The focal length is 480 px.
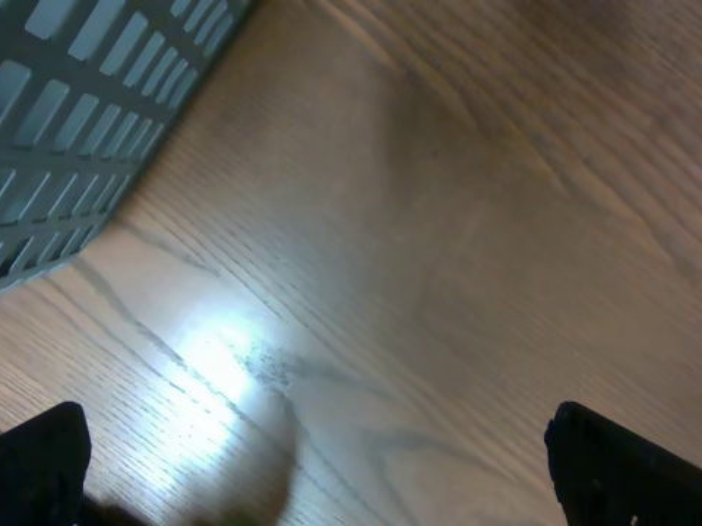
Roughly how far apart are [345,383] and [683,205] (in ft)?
0.830

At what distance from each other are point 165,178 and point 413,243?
17.5cm

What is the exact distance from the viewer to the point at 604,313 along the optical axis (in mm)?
333

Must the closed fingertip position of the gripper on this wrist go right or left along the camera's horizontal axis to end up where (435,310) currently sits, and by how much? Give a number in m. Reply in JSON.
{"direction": "right", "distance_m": 0.065}

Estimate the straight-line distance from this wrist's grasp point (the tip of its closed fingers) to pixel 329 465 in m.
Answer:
0.272

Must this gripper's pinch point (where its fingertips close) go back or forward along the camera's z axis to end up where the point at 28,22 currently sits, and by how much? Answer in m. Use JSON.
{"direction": "forward", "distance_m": 0.028}

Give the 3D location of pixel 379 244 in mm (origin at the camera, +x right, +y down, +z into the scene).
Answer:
(19, -12, 325)

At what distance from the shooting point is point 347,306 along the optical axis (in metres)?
0.330

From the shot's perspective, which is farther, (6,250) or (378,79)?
(378,79)

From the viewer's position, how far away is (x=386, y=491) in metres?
0.344

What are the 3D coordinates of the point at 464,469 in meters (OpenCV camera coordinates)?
(0.080, 0.147, 0.343)

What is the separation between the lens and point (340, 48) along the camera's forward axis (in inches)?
12.26

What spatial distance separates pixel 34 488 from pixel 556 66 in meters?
0.345

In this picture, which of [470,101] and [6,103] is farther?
[470,101]

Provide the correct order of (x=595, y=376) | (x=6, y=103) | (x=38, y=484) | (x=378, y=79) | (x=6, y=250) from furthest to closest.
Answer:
(x=595, y=376) > (x=378, y=79) > (x=6, y=250) > (x=6, y=103) > (x=38, y=484)

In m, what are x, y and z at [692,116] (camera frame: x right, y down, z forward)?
(0.218, -0.094, 0.320)

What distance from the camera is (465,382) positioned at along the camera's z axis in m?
0.337

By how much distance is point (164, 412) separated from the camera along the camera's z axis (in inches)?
13.22

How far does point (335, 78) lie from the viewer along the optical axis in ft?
1.028

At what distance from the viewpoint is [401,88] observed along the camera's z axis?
315 millimetres

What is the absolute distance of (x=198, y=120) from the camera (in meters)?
0.314

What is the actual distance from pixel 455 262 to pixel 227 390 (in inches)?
7.24

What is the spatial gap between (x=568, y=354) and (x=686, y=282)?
0.294 feet

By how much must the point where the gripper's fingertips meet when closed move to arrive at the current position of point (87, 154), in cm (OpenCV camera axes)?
(-10.9, -8.3, 10.8)

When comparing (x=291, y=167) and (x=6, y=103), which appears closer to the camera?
(x=6, y=103)

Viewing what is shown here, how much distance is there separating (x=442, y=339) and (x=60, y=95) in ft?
0.869

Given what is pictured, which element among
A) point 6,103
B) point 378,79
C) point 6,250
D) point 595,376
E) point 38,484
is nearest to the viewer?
point 38,484
